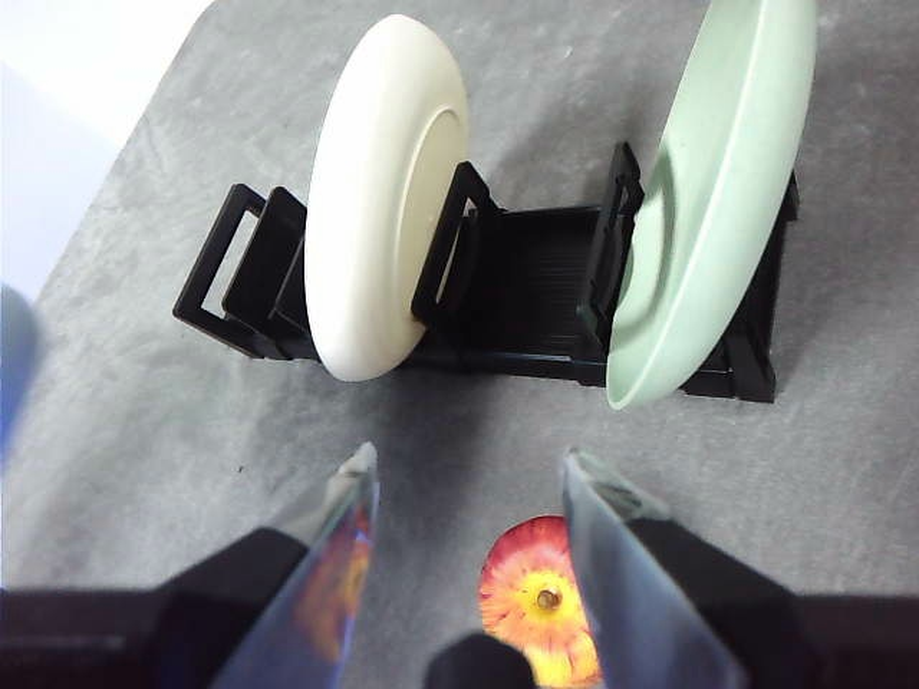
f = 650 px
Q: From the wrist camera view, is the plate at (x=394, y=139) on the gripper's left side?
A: Yes.
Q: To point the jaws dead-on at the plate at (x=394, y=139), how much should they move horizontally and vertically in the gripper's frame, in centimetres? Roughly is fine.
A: Move 3 centimetres left and 5 centimetres up.
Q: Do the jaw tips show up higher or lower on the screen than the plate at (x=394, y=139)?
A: The jaw tips are lower in the image.
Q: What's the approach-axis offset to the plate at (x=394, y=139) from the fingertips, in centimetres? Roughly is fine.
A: 18 centimetres ahead.
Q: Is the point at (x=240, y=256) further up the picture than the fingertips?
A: Yes.
